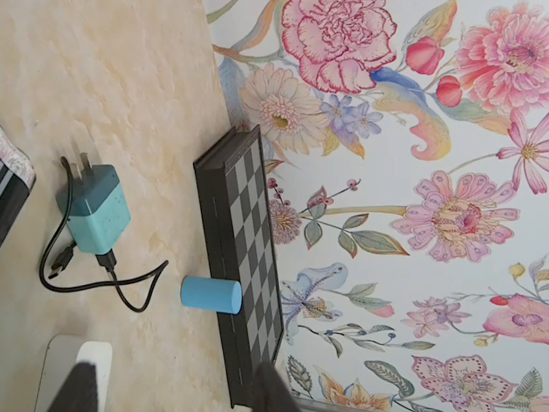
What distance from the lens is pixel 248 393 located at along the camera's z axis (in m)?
0.59

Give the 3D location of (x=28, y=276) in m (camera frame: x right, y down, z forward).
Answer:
(-0.150, 0.041, 0.248)

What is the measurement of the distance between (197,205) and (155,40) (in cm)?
18.4

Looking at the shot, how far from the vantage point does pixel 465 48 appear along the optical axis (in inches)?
21.20

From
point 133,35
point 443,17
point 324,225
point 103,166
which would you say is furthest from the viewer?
point 324,225

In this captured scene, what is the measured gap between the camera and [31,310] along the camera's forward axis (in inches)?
9.90

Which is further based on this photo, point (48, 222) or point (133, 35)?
point (133, 35)

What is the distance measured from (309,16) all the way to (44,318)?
0.44 metres

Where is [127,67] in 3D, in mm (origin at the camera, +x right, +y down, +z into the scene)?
(-127, -112, 350)

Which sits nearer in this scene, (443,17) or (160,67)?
(160,67)

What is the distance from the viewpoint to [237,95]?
61.6 cm

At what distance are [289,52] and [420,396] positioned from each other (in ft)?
2.23

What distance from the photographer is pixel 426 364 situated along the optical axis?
0.89 meters

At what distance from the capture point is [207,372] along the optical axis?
52.9 cm

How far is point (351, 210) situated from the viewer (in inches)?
27.90

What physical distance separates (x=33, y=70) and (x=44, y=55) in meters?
0.01

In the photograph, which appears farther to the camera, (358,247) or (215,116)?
(358,247)

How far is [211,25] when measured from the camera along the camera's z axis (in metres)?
0.56

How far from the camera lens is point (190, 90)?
481mm

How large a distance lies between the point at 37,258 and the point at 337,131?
0.46 metres

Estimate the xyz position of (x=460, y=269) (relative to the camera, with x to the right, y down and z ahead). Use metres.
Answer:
(0.262, 0.080, 0.740)

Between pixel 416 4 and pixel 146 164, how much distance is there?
13.85 inches

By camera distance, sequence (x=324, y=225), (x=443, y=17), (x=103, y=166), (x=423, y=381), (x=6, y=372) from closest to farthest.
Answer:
(x=6, y=372) < (x=103, y=166) < (x=443, y=17) < (x=324, y=225) < (x=423, y=381)
